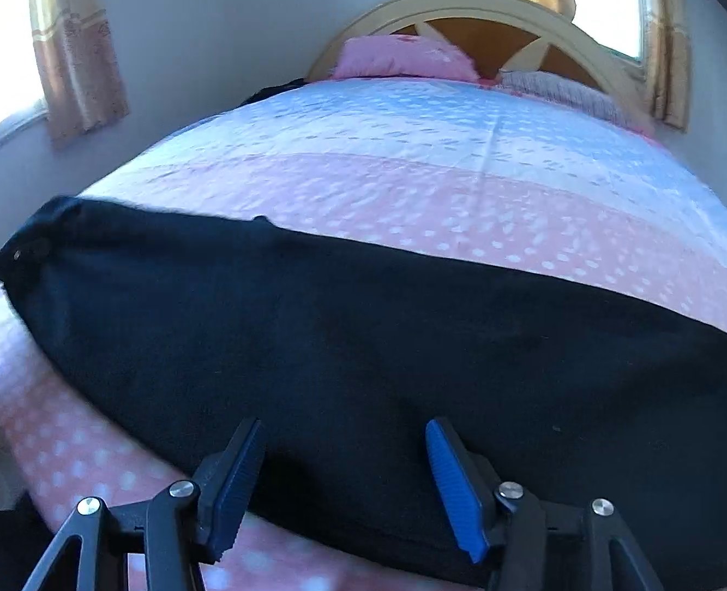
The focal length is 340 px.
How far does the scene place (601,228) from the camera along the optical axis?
0.250 m

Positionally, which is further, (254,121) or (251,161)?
(254,121)

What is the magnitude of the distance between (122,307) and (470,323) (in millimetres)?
205

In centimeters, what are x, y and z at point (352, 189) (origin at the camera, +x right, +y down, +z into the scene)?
(-1.0, -9.9, 30.0)

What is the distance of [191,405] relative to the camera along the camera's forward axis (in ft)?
0.413

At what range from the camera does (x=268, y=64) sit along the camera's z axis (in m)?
1.654

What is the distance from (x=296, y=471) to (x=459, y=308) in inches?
4.16

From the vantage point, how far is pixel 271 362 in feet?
0.458

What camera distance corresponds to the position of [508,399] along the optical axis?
0.121m

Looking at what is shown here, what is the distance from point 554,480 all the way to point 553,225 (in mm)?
216

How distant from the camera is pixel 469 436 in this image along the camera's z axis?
112 mm

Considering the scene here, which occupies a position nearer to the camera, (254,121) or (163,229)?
(163,229)

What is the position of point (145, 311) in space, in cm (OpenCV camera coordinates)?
(-13.0, 0.6, 17.1)

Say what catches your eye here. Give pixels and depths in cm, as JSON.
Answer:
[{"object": "pink pillow", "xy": [404, 59], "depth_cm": 108.9}, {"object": "striped pillow", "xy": [557, 91], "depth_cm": 102.2}]

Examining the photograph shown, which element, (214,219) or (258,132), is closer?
(214,219)

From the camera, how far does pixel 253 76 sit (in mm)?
1725

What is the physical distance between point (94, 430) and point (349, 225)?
21.8 centimetres

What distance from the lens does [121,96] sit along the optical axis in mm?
992
